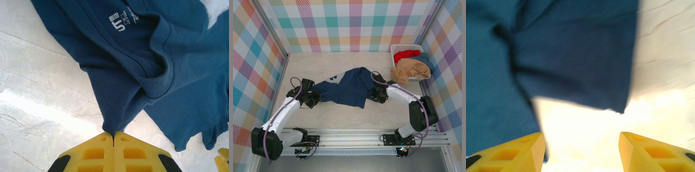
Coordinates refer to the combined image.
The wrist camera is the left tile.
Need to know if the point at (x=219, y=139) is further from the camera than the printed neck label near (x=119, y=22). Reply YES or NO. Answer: YES
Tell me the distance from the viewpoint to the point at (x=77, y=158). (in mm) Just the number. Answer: 61
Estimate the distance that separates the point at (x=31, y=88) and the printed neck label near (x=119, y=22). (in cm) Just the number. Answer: 13
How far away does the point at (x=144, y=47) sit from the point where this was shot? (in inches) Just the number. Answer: 7
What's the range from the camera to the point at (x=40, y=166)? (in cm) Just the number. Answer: 19
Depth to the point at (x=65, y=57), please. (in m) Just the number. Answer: 0.16
